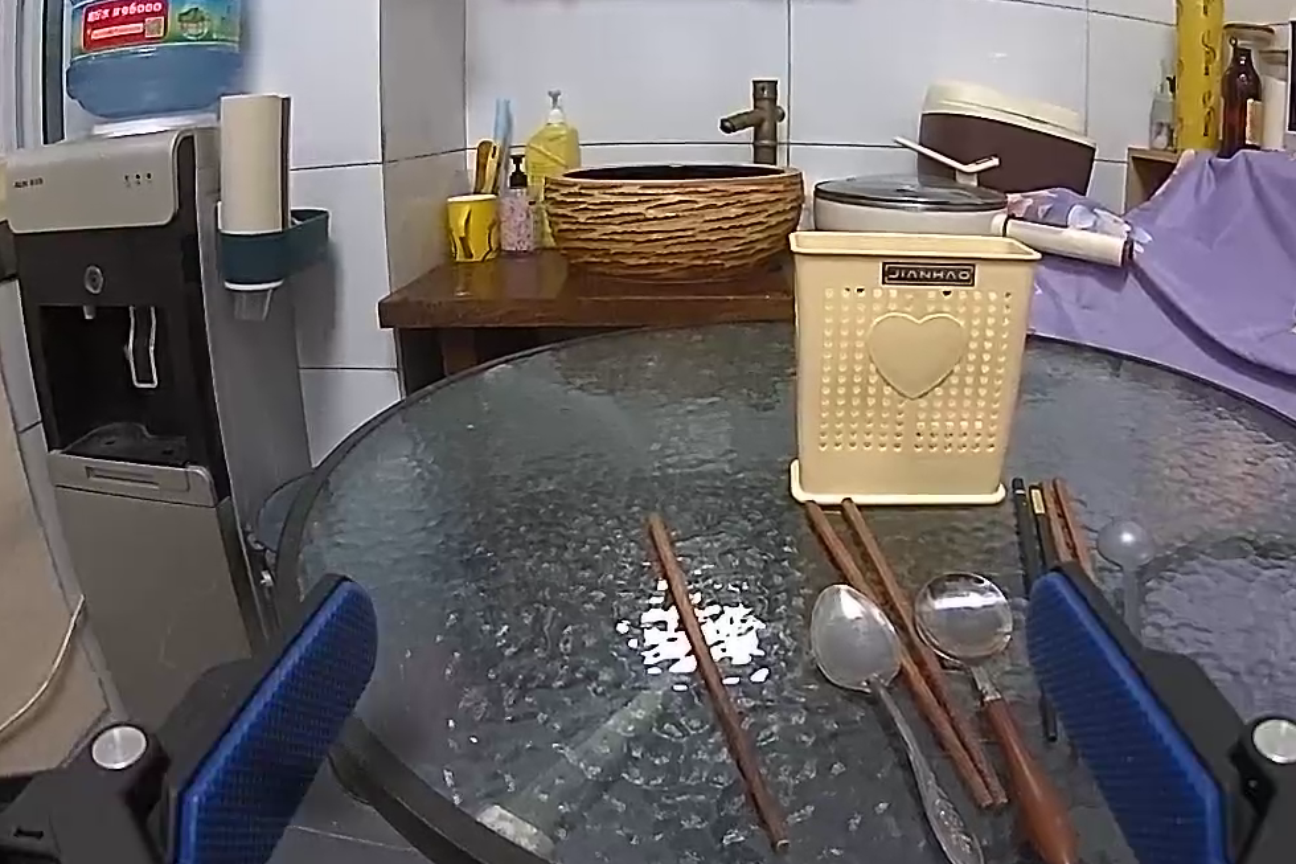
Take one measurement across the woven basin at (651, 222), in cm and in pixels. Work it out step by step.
True size ~ 34.9 cm
Edge pixels: (550, 222), (798, 222)
Size in pixels = 798 - 550 = 248 px
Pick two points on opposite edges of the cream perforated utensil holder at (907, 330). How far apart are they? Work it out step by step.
True size ~ 13.3 cm
Edge pixels: (797, 367), (1020, 370)
Size in pixels = sqrt((1020 - 797)**2 + (370 - 367)**2) = 223 px
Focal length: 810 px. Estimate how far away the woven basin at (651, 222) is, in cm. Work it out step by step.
Distance = focal length * true size / size in pixels = 810 * 34.9 / 248 = 114.0 cm
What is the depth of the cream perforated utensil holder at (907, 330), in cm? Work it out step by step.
Distance = focal length * true size / size in pixels = 810 * 13.3 / 223 = 48.3 cm
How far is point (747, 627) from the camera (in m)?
0.367
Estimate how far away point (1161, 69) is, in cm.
140.2
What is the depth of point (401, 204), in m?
1.137
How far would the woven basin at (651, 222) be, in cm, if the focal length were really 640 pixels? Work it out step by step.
Distance = focal length * true size / size in pixels = 640 * 34.9 / 248 = 90.1 cm
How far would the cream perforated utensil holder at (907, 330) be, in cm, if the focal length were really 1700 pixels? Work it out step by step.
Distance = focal length * true size / size in pixels = 1700 * 13.3 / 223 = 101.4 cm
